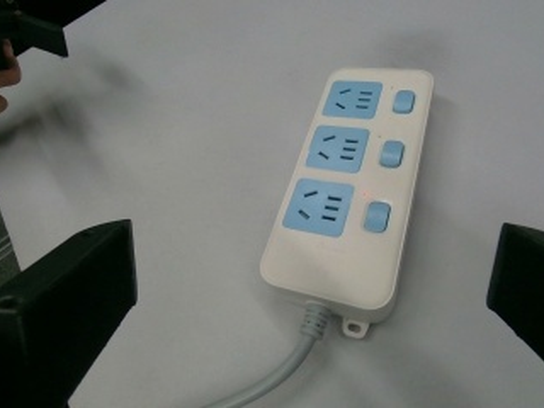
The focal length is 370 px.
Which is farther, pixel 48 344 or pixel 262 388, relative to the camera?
pixel 262 388

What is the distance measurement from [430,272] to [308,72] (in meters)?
0.196

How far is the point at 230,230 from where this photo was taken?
252 mm

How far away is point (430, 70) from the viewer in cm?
27.9

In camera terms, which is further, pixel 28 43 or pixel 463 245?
pixel 28 43

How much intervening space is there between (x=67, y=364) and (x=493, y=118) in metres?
0.268

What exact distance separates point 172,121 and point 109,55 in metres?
0.170

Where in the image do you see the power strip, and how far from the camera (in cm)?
(347, 192), 20.8 cm

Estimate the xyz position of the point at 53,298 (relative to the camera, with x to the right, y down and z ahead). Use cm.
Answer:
(-3.8, 1.6, 6.4)

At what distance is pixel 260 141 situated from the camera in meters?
0.287

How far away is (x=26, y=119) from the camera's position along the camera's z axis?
40.1 cm

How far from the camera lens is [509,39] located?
27.2 centimetres

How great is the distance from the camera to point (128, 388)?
0.215m

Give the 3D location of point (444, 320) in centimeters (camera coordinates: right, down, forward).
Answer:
(8.8, 6.0, 18.8)

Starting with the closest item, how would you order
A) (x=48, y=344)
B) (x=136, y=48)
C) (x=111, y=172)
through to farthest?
(x=48, y=344)
(x=111, y=172)
(x=136, y=48)

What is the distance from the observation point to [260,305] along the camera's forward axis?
219 millimetres

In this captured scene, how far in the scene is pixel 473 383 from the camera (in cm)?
17.0

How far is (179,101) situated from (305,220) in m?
0.202
